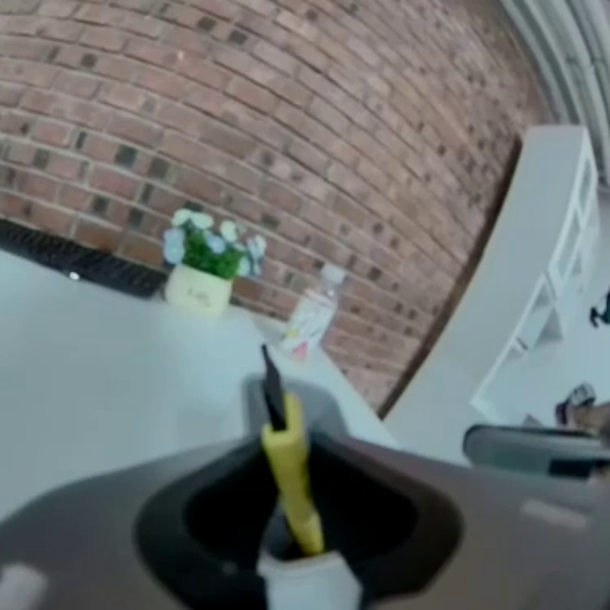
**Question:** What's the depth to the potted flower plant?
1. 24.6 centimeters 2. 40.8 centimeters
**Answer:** 2.

